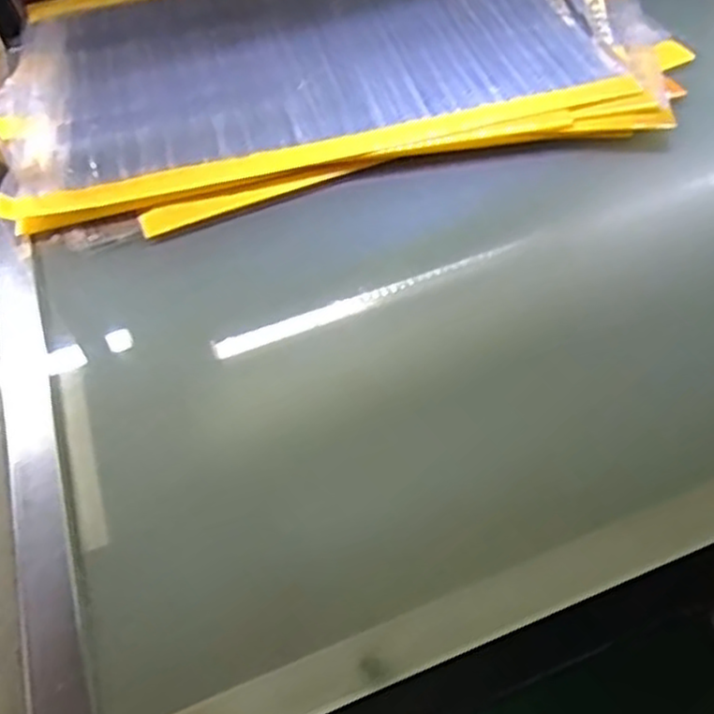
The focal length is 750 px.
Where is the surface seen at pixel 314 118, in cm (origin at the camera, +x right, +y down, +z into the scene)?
(-3.8, -21.6, 67.7)

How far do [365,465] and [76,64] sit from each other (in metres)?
0.555

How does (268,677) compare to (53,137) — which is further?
(53,137)

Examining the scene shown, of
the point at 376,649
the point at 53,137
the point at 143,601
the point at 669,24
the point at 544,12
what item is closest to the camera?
the point at 376,649

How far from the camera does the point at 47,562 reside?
435 mm

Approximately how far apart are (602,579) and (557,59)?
1.666ft

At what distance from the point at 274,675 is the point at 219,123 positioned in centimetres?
47.8

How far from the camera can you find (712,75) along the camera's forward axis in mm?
889

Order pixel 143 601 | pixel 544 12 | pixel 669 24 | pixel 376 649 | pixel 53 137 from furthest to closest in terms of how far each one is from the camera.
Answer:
pixel 669 24 > pixel 544 12 > pixel 53 137 > pixel 143 601 > pixel 376 649

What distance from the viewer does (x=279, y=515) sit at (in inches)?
18.72

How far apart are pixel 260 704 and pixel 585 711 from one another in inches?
27.70

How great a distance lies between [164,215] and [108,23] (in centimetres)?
34.5

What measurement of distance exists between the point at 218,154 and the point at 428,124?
18.4 centimetres

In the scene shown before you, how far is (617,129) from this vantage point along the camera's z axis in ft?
2.048

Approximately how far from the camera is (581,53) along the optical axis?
27.53 inches

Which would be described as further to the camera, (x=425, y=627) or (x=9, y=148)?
(x=9, y=148)

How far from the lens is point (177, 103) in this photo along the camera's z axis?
2.315 feet

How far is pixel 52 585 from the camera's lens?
427 mm

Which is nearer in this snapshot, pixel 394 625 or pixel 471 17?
pixel 394 625

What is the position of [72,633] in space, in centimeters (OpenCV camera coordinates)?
(-15.2, 14.8, 40.9)

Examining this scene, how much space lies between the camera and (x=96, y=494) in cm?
46.2

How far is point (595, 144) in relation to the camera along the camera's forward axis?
2.083ft

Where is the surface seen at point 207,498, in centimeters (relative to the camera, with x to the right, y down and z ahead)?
(-9.4, 9.0, 47.7)
